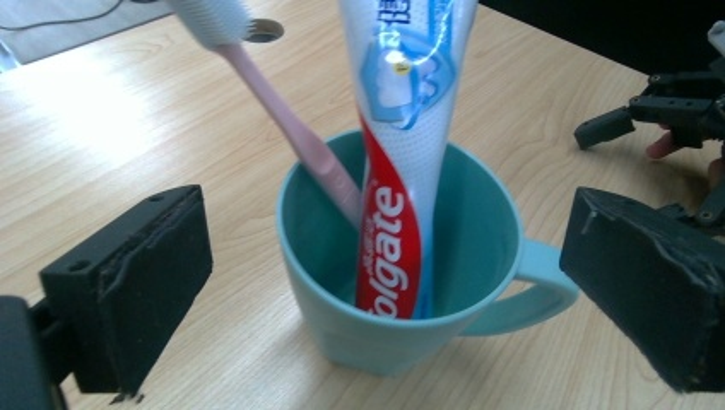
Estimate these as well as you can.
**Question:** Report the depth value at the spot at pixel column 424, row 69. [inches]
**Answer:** Estimated at 4.5 in.

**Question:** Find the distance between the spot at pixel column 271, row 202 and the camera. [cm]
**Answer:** Looks like 25.4 cm.

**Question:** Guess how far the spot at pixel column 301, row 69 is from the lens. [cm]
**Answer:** 35.0 cm, roughly.

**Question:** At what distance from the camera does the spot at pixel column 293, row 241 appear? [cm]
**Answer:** About 15.2 cm.

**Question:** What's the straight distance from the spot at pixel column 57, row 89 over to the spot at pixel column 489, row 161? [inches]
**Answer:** Around 14.1 in.

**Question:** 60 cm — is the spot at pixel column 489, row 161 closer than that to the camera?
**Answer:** yes

